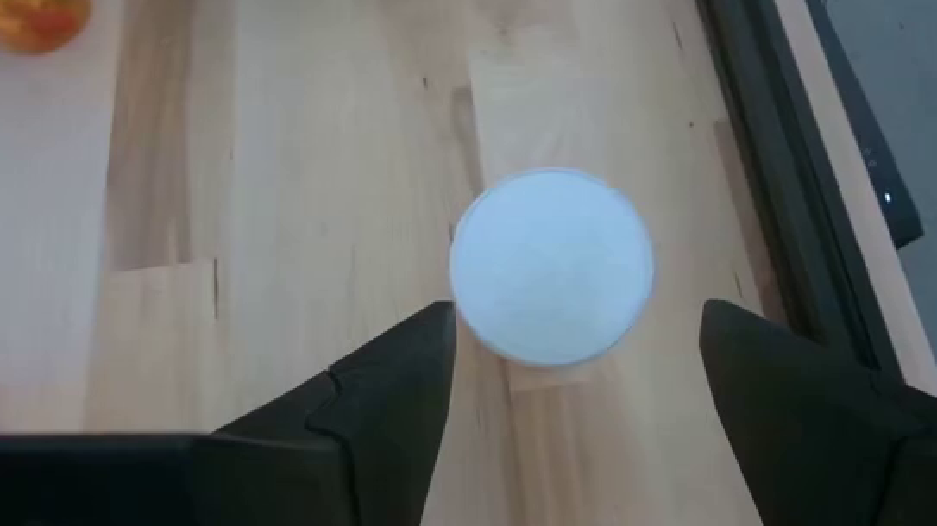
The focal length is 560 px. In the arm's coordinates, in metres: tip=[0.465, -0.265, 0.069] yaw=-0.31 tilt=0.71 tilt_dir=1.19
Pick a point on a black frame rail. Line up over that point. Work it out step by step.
Black frame rail: pixel (784, 137)
Where the gripper would land: (575, 330)
Gap right in the picture ≈ 0.083 m
Gap up in the picture ≈ 0.076 m
Picture right, in the arm's axes = (cos(yaw), sin(yaw)) = (cos(-0.31), sin(-0.31)) = (0.952, -0.305)
Picture up, in the arm's axes = (-sin(yaw), cos(yaw)) = (0.305, 0.952)
Move = gap right × picture right + gap up × picture up = 0.083 × (0.952, -0.305) + 0.076 × (0.305, 0.952) = (0.102, 0.047) m
New position = tip + move = (0.465, -0.265) + (0.102, 0.047) = (0.567, -0.218) m
Length of the move = √(0.102² + 0.047²) = 0.112 m
Lined up already (within 0.02 m)? 0.112 ≥ 0.02, so no
